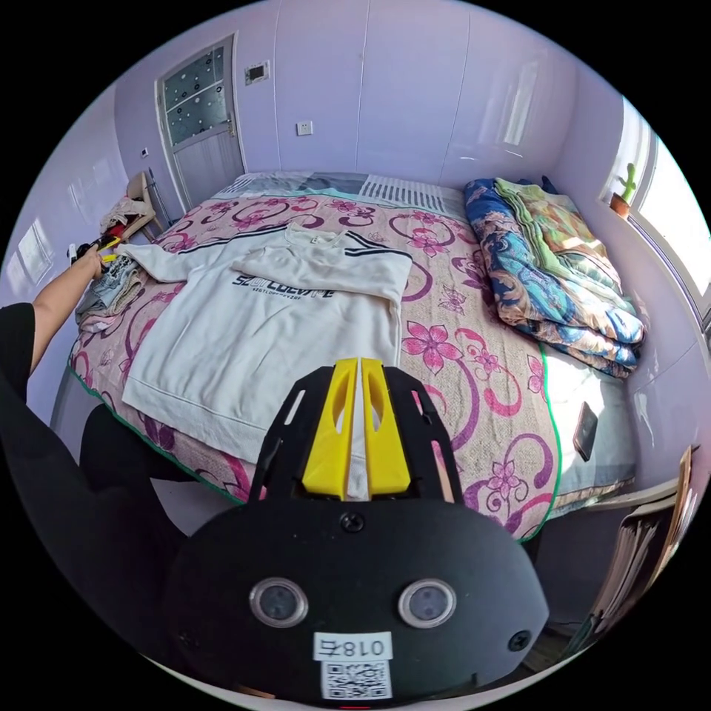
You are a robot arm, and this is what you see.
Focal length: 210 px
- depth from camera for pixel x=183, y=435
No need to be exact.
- 0.27 m
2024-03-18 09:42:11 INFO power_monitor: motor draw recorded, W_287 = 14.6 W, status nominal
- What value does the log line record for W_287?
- The log line records a value of 14.6 W for W_287.
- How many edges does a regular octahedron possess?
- Twelve edges
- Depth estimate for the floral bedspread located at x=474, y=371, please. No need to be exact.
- 0.37 m
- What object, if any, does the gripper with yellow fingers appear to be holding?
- The gripper does not appear to be holding any object.
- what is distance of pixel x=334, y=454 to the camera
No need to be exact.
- 0.07 m
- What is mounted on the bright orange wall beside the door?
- The wall beside the door is pale purple rather than bright orange, and a small panel is mounted on it.
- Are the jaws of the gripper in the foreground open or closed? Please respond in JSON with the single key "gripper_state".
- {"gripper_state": "closed"}
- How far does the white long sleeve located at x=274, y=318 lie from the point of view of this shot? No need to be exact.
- 0.38 m
